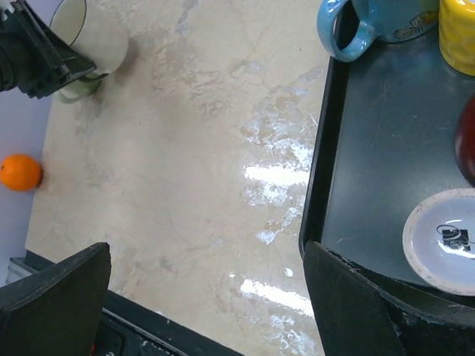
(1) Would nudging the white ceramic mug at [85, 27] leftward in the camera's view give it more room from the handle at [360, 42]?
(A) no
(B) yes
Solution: B
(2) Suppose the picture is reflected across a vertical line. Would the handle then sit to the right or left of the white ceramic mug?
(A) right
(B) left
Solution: B
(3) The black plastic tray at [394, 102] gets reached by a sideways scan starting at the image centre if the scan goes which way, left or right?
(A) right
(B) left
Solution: A
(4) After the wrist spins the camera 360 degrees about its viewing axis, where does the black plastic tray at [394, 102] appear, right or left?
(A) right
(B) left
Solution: A
